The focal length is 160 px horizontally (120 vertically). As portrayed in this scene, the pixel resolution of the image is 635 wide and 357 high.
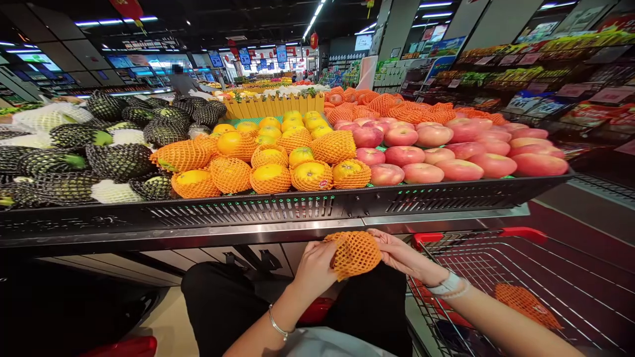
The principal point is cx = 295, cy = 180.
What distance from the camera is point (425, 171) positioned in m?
0.337

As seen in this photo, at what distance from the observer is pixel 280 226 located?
896 mm

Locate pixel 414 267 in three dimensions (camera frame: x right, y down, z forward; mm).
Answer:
(212, 206, 279)

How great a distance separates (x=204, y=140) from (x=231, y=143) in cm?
9.9

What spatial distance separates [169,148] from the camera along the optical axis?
320 millimetres

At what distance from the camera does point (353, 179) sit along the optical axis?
306 mm

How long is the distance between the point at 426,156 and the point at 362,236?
13.38 inches

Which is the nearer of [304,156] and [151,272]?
[304,156]

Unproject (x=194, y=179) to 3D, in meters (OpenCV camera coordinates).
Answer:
(-0.207, -0.004, 0.317)

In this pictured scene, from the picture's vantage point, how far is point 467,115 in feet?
1.968

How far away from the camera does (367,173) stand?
12.26 inches

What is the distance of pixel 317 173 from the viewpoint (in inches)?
11.97

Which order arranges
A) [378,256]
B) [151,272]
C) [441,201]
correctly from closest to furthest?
[378,256], [441,201], [151,272]

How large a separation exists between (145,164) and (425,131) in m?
0.718

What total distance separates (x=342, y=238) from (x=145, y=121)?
68.4cm

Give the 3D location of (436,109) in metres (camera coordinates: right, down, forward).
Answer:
(0.565, -0.379, 0.628)

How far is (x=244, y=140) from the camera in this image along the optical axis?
0.357 metres

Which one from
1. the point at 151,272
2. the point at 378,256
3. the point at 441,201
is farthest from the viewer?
the point at 151,272

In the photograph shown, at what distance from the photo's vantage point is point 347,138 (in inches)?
11.85

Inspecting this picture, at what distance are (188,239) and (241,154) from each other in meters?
1.149

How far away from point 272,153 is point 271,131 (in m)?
0.185

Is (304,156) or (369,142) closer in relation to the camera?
(304,156)
